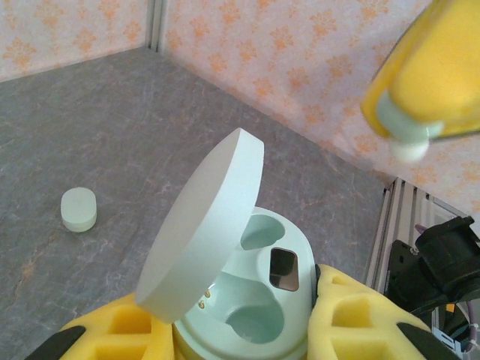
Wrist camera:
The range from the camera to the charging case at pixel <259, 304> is 3.0 inches.
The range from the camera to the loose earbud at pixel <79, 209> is 14.5 inches.
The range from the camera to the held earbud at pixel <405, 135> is 3.8 inches.
